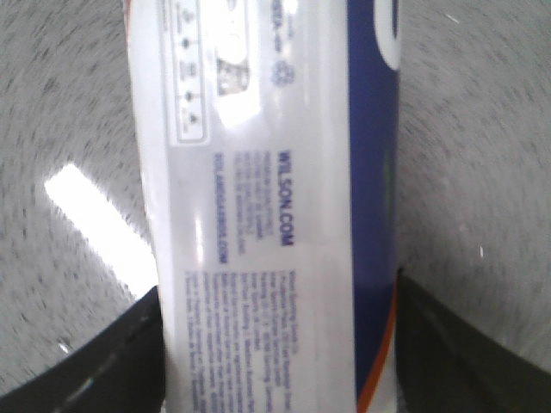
Question: Compare the depth of the can at pixel column 267, row 206 and the spot at pixel column 125, row 275. Which is farther?
Answer: spot at pixel column 125, row 275

Question: Report the point-to-point distance between the spot at pixel column 406, row 353 and the can at pixel column 267, row 206. Measure in millimetres.
Answer: 48

Question: quick q: the spot at pixel column 257, row 111 farther from cam than the spot at pixel column 505, row 243? (Y/N)
Answer: N

Question: Is the spot at pixel column 348, row 188 nearer than 200 mm to the camera or not? (Y/N)
Answer: Y

